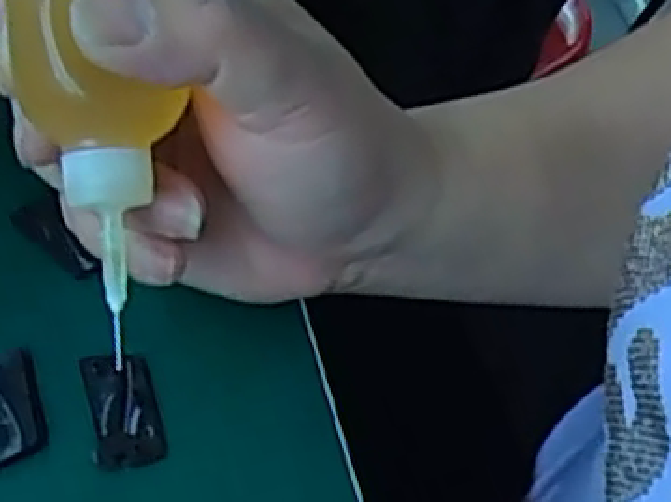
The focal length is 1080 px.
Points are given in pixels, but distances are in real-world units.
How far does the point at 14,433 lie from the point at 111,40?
0.384 ft

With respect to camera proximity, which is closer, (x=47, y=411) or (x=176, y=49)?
(x=176, y=49)

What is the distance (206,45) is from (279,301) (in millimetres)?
96

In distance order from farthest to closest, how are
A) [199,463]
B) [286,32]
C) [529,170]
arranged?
1. [529,170]
2. [199,463]
3. [286,32]

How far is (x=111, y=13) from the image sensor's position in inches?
9.08

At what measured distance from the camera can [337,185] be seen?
0.269 metres

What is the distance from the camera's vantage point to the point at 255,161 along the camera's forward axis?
0.262 meters

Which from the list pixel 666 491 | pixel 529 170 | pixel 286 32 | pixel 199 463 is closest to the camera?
pixel 666 491

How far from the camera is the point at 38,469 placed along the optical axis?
0.288 meters

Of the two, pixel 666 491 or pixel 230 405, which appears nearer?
pixel 666 491

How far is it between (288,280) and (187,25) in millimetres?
92

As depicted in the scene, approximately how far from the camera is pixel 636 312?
0.811 ft

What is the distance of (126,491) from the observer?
0.287 meters

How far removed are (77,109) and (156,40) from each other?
2.6cm

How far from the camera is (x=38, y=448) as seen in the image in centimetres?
29.0

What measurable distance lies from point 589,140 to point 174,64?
152 mm

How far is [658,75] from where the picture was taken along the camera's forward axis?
0.369 meters

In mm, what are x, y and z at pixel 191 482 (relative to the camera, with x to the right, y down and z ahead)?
(-38, 61, 288)

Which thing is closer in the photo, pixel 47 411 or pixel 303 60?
pixel 303 60

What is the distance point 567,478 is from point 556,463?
1.1 cm

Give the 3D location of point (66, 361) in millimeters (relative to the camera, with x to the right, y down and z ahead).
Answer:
(-76, 31, 307)

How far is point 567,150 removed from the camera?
33.2cm

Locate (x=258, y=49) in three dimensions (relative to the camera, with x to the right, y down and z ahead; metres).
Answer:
(-0.017, -0.044, 0.238)
